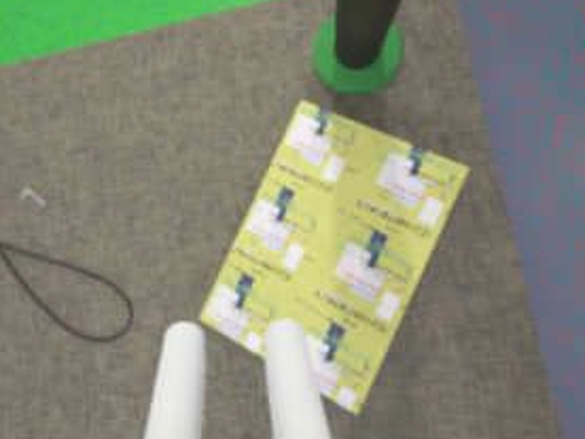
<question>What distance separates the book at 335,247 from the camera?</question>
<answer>39.5 centimeters</answer>
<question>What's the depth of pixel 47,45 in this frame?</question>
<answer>111.3 centimeters</answer>
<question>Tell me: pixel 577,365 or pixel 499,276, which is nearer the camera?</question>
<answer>Pixel 577,365</answer>
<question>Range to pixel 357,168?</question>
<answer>38.9 centimeters</answer>
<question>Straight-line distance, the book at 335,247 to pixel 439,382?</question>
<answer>15.6 centimeters</answer>
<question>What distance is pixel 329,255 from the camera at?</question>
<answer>39.6 centimeters</answer>
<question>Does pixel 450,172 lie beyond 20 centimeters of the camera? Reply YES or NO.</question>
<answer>YES</answer>
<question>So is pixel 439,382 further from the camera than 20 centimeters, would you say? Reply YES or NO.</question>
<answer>YES</answer>
